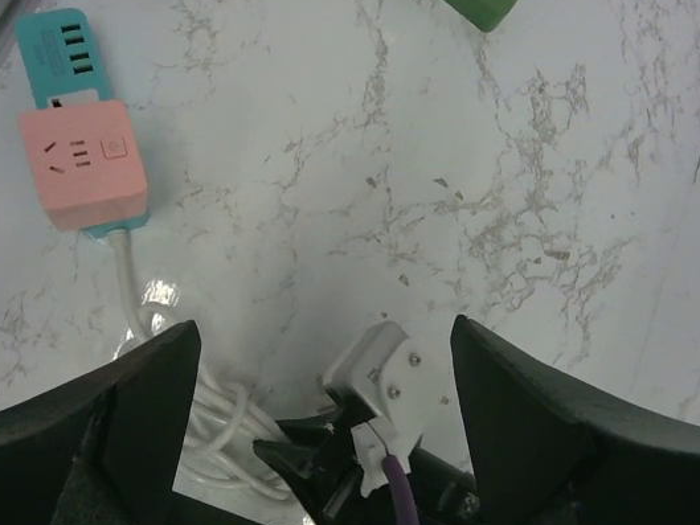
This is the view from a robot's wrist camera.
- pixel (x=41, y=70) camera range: 35.2 centimetres
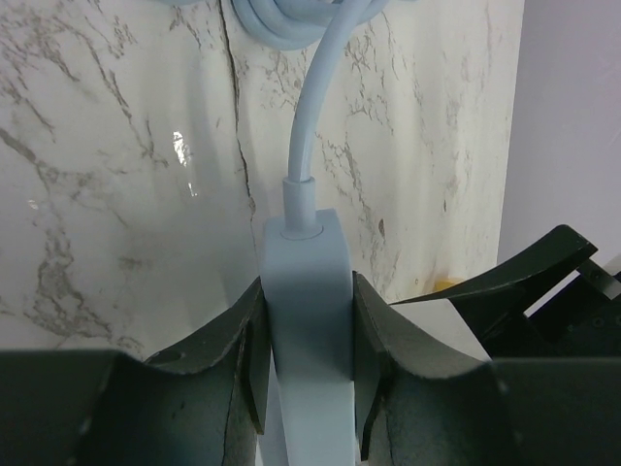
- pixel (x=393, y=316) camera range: 9.8 centimetres
